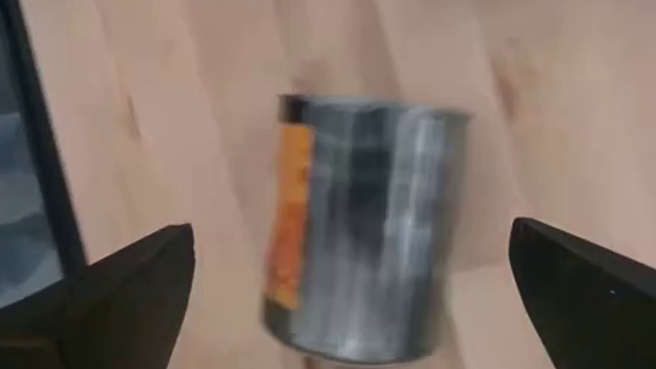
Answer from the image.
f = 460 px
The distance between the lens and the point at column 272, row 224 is 10 inches.
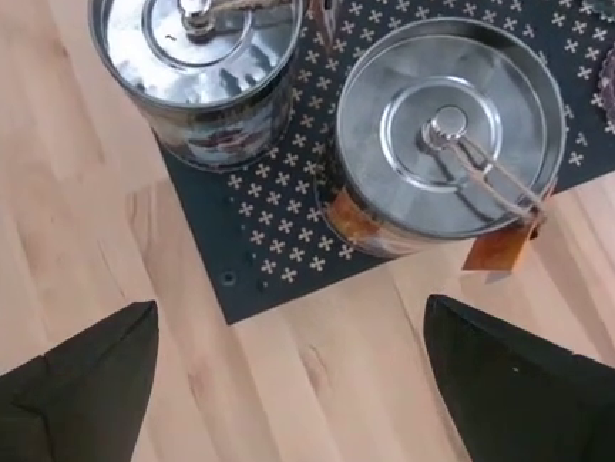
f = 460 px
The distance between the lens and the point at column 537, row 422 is 3 inches.
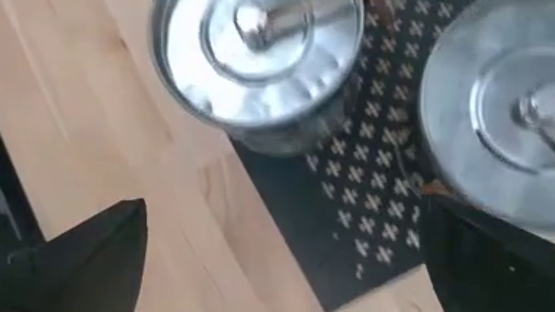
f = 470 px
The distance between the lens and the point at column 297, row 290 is 15 inches.
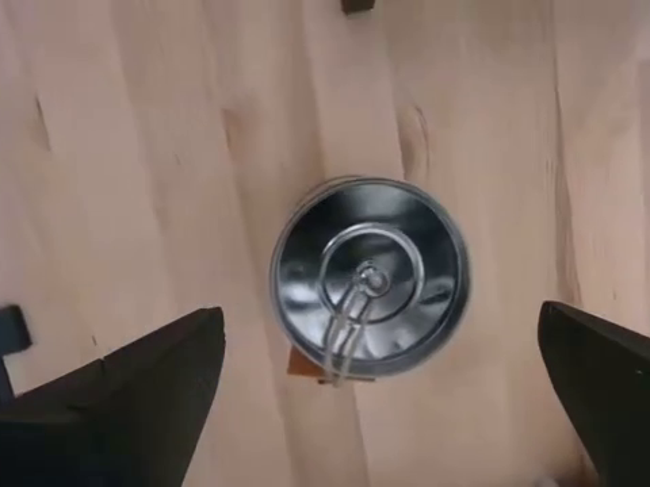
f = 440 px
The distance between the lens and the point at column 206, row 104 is 9 inches.
